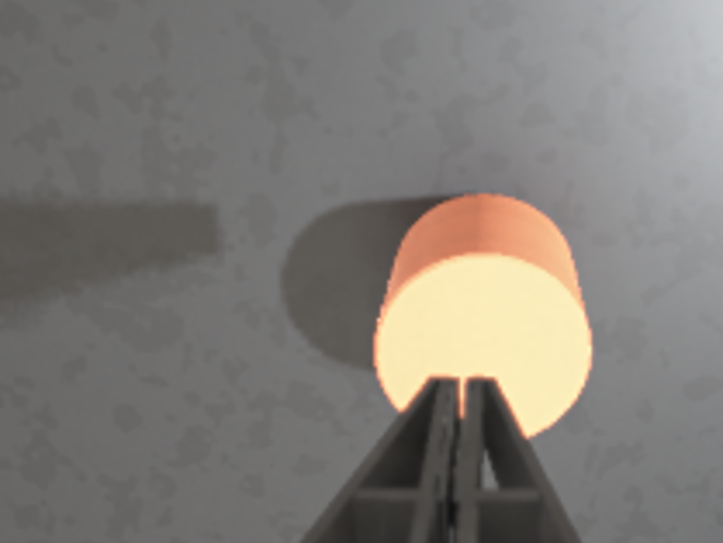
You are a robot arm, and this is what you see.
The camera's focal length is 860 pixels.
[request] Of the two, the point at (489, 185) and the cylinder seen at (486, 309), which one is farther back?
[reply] point at (489, 185)
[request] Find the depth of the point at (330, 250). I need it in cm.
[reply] 22.6
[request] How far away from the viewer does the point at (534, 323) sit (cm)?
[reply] 17.9
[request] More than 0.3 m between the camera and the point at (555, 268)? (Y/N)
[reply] N
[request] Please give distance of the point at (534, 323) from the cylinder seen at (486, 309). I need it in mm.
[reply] 11
